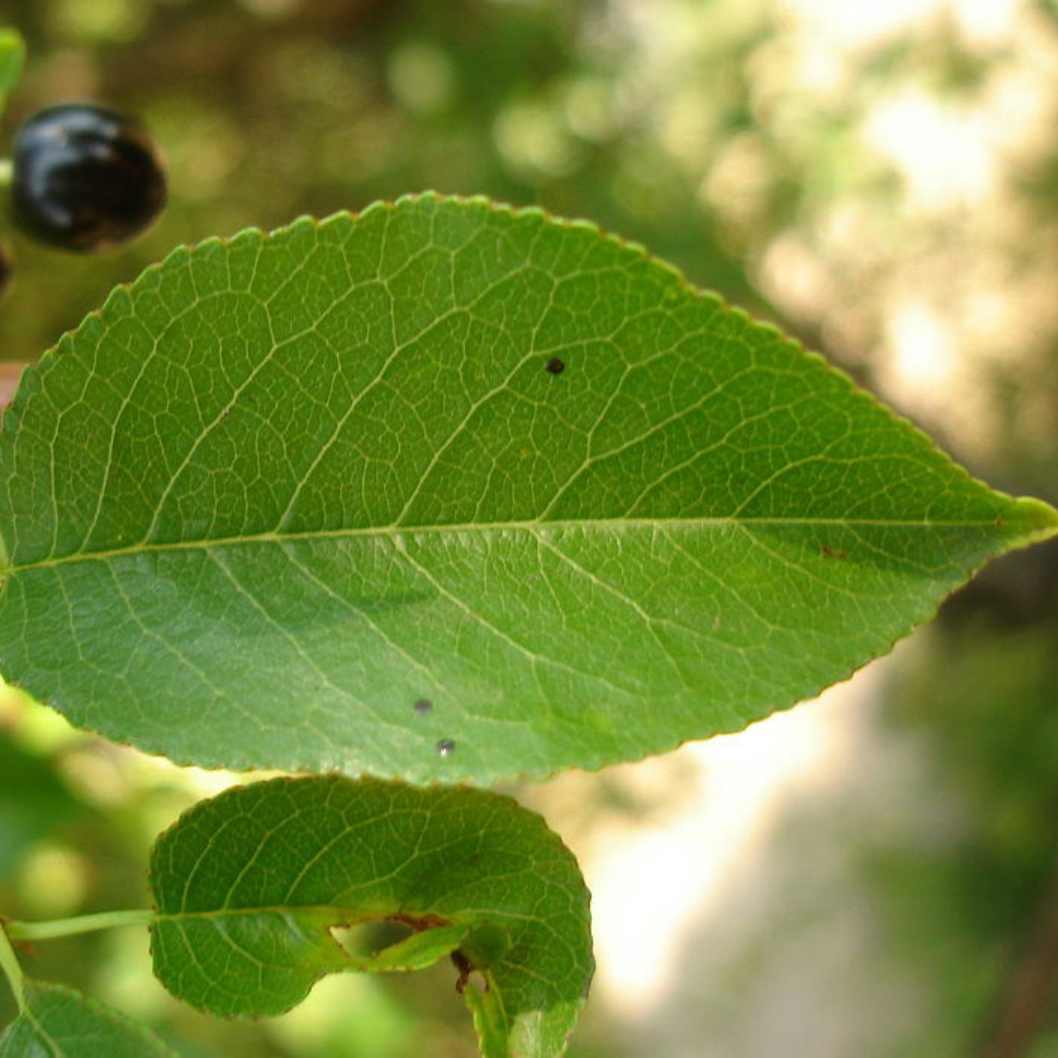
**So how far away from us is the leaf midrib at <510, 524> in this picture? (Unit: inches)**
About 2.6 in.

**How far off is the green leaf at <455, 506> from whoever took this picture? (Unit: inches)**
About 2.6 in.

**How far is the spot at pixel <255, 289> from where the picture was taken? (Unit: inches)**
About 2.5 in.

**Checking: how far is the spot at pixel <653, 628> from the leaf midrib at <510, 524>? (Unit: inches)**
About 0.3 in.

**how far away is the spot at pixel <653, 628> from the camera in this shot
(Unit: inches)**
About 2.5 in.

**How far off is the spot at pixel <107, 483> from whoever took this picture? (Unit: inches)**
About 2.6 in.

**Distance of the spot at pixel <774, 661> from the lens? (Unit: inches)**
About 2.5 in.

